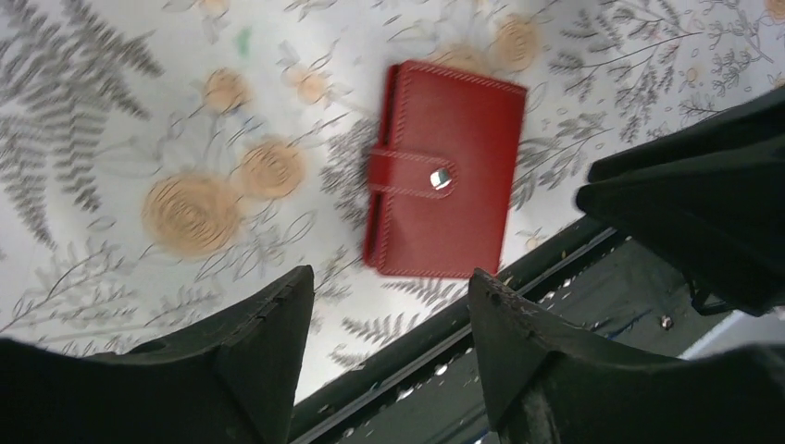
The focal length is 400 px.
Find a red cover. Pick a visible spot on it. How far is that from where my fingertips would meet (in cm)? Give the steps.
Where the fingertips would meet: pixel (388, 276), depth ≈ 14.9 cm
Red cover: pixel (454, 110), depth ≈ 19.4 cm
Ahead = object depth − fingertip depth = 19.4 − 14.9 = 4.5 cm
Right of the fingertips ≈ 3.1 cm
Down from the fingertips ≈ -7.5 cm
Distance = √(ahead² + right² + down²) = √(4.5² + 3.1² + (-7.5)²) = 9.3 cm
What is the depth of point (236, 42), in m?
0.173
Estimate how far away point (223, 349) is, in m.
0.072
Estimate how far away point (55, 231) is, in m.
0.164
